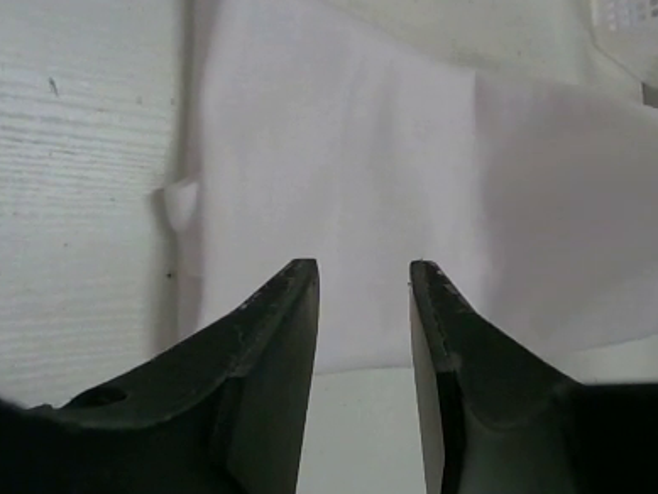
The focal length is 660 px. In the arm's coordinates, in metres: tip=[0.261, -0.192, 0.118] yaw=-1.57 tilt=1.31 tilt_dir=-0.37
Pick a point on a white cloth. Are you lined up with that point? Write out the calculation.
White cloth: at (591, 217)
Spot straight below the gripper: (101, 302)
Error right in the picture: about 0.243 m
Error up in the picture: about 0.061 m
Picture right, in the arm's axes = (cos(yaw), sin(yaw)) = (cos(-1.57), sin(-1.57)) = (0.001, -1.000)
Picture up, in the arm's axes = (-sin(yaw), cos(yaw)) = (1.000, 0.001)
Move = error right * picture right + error up * picture up = 0.243 * (0.001, -1.000) + 0.061 * (1.000, 0.001) = (0.061, -0.243) m
Target = tip + move = (0.261, -0.192) + (0.061, -0.243) = (0.322, -0.435) m
Length of the move = sqrt(0.061^2 + (-0.243)^2) = 0.251 m
Lined up (within 0.02 m)? 0.251 >= 0.02, so no
